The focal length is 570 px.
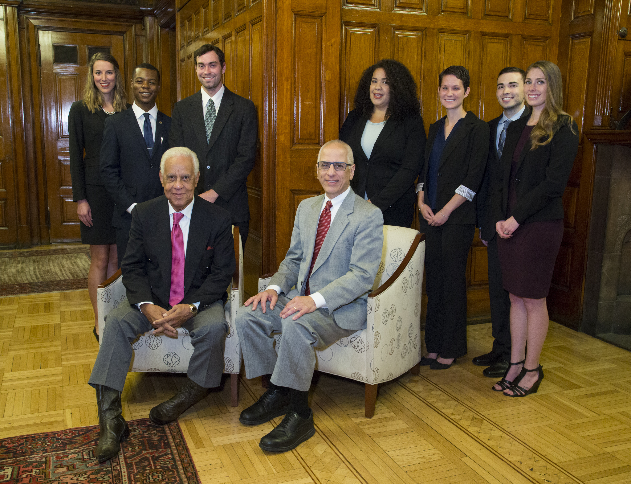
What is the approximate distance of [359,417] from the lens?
2807 millimetres

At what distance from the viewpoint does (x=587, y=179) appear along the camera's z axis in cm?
413

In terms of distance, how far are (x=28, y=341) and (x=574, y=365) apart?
356 centimetres

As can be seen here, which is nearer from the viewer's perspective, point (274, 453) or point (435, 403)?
point (274, 453)

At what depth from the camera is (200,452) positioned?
2449 mm

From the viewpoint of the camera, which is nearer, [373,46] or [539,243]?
[539,243]

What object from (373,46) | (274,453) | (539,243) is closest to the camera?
(274,453)

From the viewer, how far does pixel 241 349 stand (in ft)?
9.09

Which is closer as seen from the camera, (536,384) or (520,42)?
(536,384)

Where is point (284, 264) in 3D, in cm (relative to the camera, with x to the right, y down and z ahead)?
(-16, 12, 291)

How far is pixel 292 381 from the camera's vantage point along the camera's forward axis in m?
2.52

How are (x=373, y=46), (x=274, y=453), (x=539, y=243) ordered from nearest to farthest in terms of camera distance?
(x=274, y=453) → (x=539, y=243) → (x=373, y=46)

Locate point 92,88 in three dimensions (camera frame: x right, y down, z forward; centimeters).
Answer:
(-145, -100, 369)

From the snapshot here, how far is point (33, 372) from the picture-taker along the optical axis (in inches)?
130

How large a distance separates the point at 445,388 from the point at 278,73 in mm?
2161

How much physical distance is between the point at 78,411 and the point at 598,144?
12.3 feet

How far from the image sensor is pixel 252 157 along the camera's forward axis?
11.3ft

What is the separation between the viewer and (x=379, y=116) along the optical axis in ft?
11.4

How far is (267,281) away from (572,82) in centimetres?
284

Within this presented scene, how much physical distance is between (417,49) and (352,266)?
2.04m

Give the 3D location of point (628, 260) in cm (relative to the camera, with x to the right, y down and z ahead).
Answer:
(236, 14, 427)

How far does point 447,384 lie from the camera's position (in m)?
3.20

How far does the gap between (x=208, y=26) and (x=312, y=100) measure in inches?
70.0
